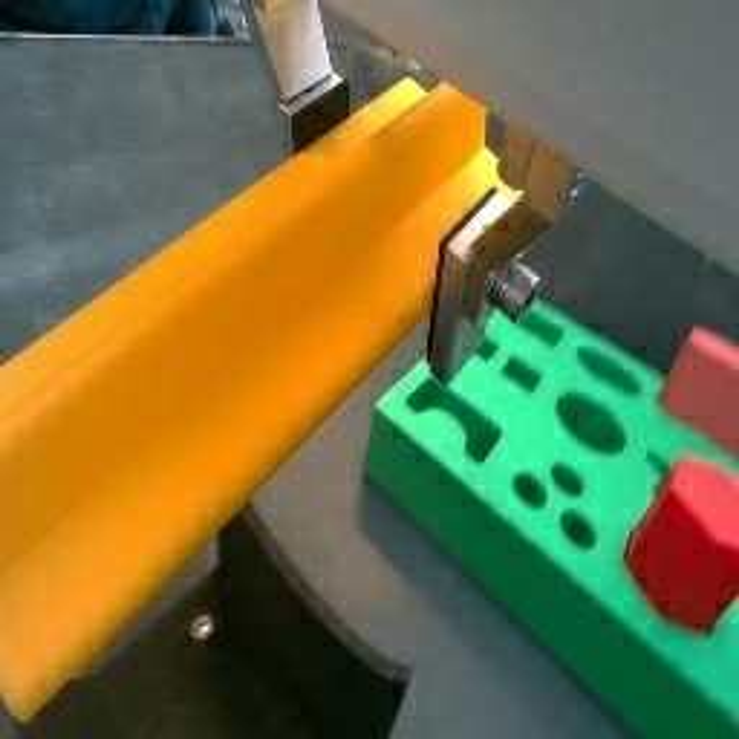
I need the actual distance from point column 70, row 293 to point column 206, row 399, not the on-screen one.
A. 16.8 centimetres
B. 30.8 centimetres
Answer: B
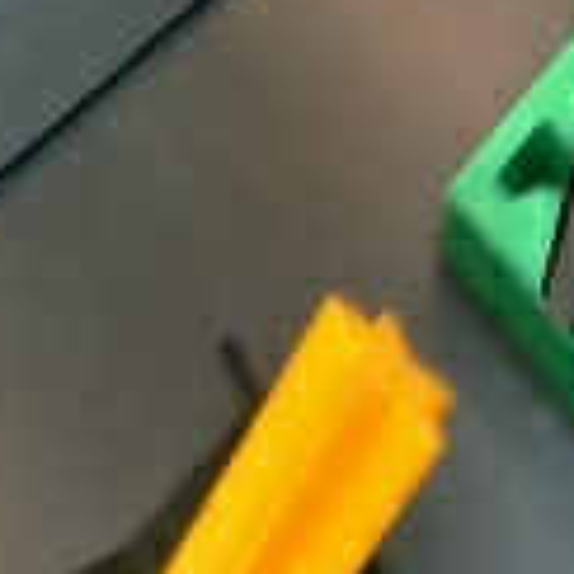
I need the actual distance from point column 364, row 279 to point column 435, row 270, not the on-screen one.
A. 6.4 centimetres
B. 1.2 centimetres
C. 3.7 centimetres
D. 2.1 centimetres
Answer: C
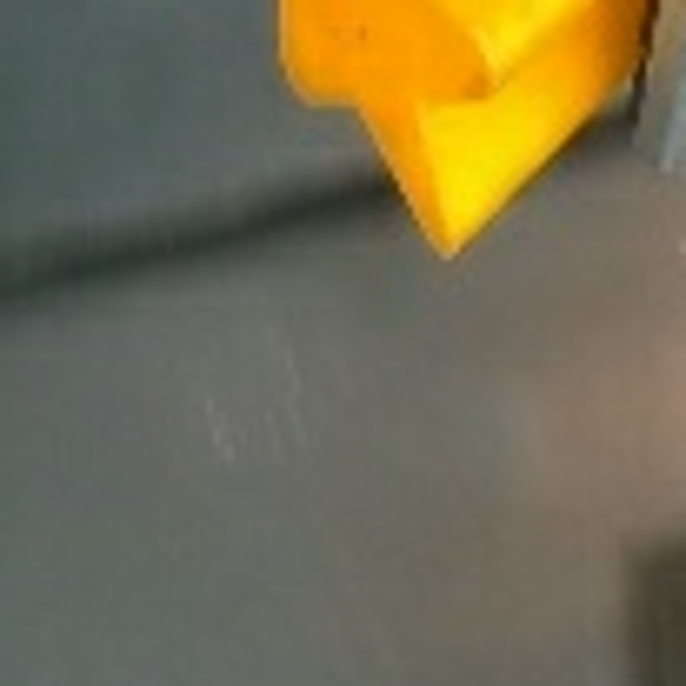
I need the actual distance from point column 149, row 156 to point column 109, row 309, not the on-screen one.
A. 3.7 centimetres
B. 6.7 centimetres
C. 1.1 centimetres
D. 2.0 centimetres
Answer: A
